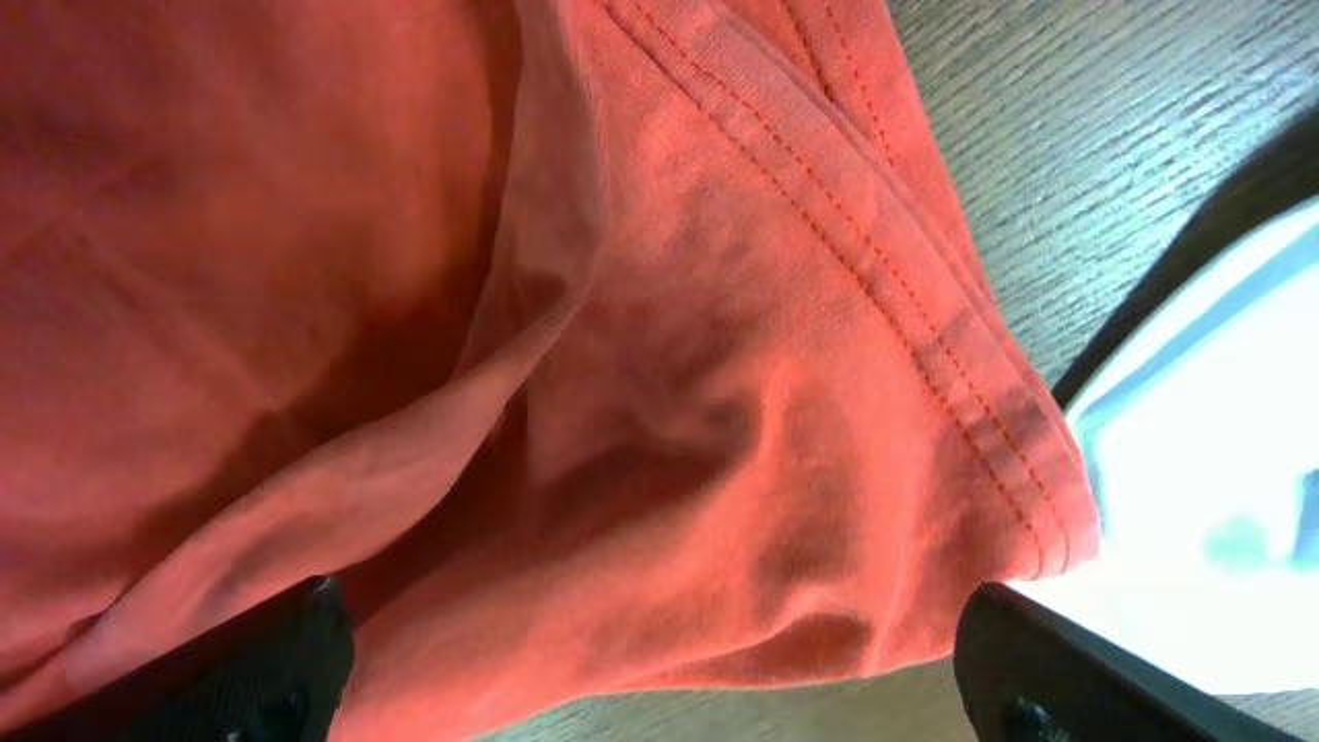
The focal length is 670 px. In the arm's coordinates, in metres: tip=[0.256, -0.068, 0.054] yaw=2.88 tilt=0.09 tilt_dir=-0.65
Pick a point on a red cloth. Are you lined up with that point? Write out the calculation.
Red cloth: pixel (501, 322)
Going straight down, the gripper lands at: (675, 436)
Gap right in the image: about -0.038 m
Gap up in the image: about 0.022 m
Image right, in the arm's axes = (cos(yaw), sin(yaw)) = (cos(2.88), sin(2.88)) = (-0.966, 0.259)
Image up, in the arm's axes = (-sin(yaw), cos(yaw)) = (-0.259, -0.966)
Move = gap right * image right + gap up * image up = -0.038 * (-0.966, 0.259) + 0.022 * (-0.259, -0.966) = (0.031, -0.031) m
New position = tip + move = (0.256, -0.068) + (0.031, -0.031) = (0.287, -0.099) m
Distance to move = sqrt(0.031^2 + (-0.031)^2) = 0.044 m
Lined up (within 0.02 m)? 0.044 >= 0.02, so no
